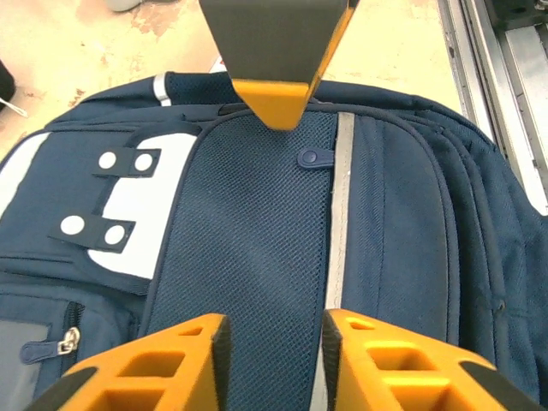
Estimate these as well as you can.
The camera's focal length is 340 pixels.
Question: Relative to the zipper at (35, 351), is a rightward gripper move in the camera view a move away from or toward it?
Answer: away from

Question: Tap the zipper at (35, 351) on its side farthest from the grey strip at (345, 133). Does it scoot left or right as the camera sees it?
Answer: right

